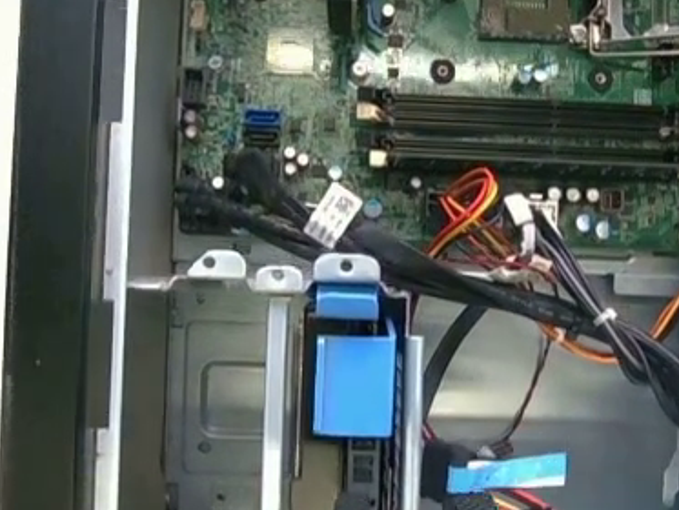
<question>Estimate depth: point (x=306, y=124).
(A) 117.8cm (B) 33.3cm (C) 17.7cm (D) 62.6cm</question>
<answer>(B) 33.3cm</answer>
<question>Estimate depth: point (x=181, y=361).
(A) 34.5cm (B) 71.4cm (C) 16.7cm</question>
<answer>(A) 34.5cm</answer>
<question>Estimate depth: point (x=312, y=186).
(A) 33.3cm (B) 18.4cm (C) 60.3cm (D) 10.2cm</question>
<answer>(A) 33.3cm</answer>
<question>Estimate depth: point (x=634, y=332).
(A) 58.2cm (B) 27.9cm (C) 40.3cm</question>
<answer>(B) 27.9cm</answer>
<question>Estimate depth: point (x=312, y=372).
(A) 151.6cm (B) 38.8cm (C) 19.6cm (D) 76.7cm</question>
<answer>(C) 19.6cm</answer>
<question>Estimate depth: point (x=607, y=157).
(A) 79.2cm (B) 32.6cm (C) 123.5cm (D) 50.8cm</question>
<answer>(B) 32.6cm</answer>
